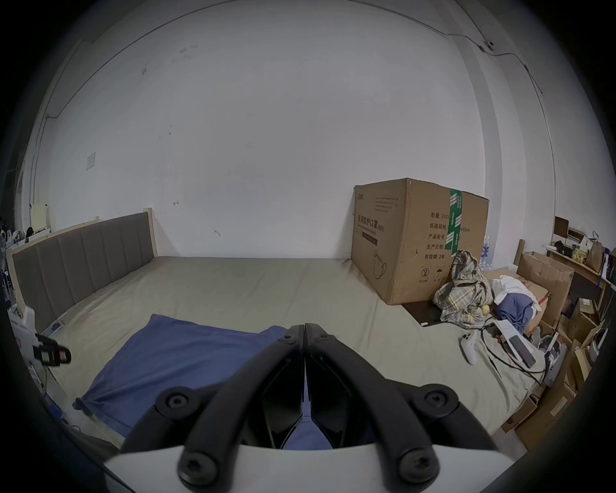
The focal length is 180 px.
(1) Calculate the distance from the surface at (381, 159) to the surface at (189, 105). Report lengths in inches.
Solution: 57.2 in
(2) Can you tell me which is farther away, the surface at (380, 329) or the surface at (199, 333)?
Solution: The surface at (380, 329)
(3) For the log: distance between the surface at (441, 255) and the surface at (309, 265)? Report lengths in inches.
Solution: 28.1 in
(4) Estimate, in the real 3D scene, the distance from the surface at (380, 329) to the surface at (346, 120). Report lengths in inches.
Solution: 47.3 in
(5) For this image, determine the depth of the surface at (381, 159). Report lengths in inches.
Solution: 42.7 in
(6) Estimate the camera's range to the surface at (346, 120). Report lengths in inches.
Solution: 39.4 in
